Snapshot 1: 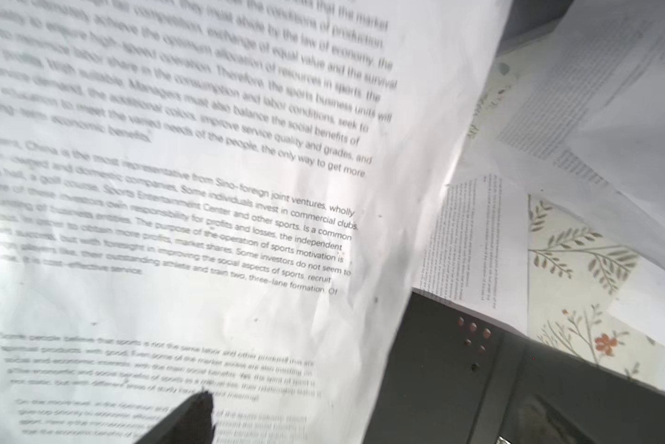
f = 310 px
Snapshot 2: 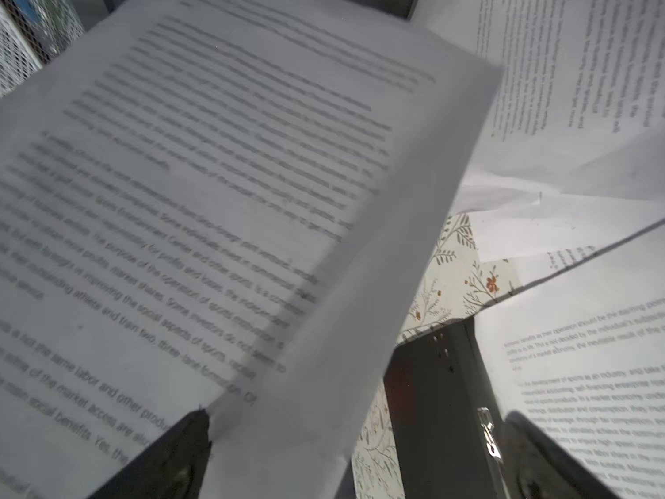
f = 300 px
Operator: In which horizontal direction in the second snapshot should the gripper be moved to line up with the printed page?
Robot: Right
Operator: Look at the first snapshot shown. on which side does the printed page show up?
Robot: Right
